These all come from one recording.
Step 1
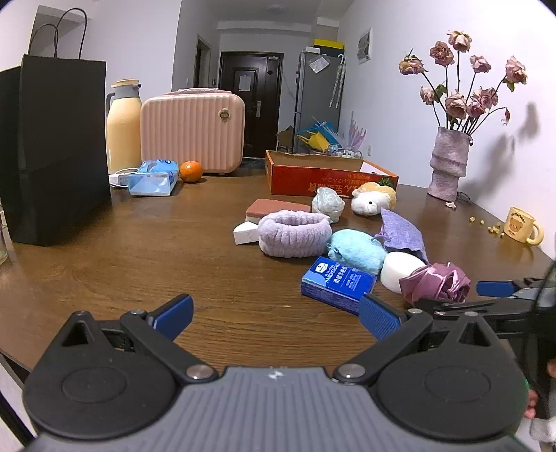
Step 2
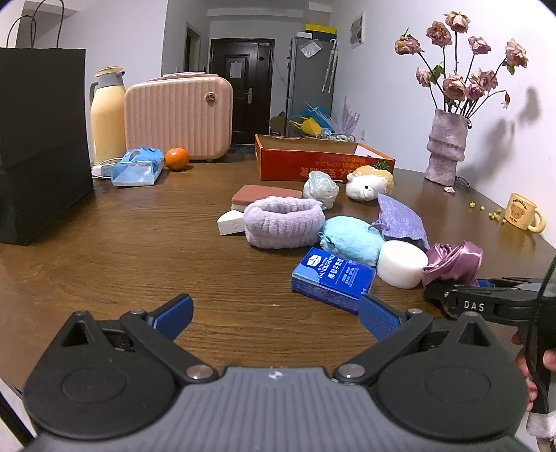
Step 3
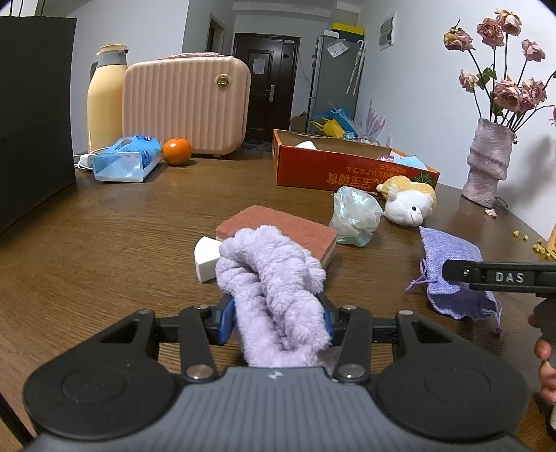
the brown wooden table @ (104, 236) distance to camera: 9.8 inches
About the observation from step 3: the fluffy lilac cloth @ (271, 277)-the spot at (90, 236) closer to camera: The fluffy lilac cloth @ (271, 277)
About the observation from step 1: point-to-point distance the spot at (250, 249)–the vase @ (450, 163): 28.2 inches
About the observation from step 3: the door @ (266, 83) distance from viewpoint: 165.7 inches
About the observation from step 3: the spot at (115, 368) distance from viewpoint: 2.1 inches
